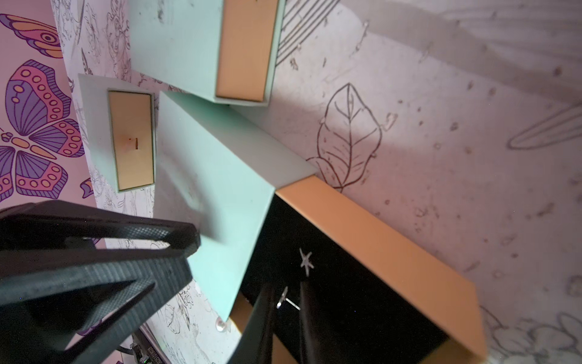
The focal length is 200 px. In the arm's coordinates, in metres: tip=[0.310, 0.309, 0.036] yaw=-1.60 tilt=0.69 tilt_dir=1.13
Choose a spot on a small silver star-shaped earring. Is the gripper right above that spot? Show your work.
Small silver star-shaped earring: pixel (306, 263)
Spot straight below the gripper: (294, 287)
Offset right in the picture ~ 0.007 m
Offset up in the picture ~ 0.014 m
Picture right, in the arm's axes = (cos(yaw), sin(yaw)) = (cos(-1.60), sin(-1.60)) = (-0.029, -1.000)
Picture up, in the arm's axes = (-sin(yaw), cos(yaw)) = (1.000, -0.029)
Move = offset right * picture right + offset up * picture up = 0.007 * (-0.029, -1.000) + 0.014 * (1.000, -0.029) = (0.014, -0.007) m
Target = tip + move = (0.310, 0.309) + (0.014, -0.007) = (0.324, 0.302) m
Distance to move = sqrt(0.014**2 + (-0.007)**2) = 0.016 m
Lined up (within 0.02 m)? 0.016 < 0.02, so yes
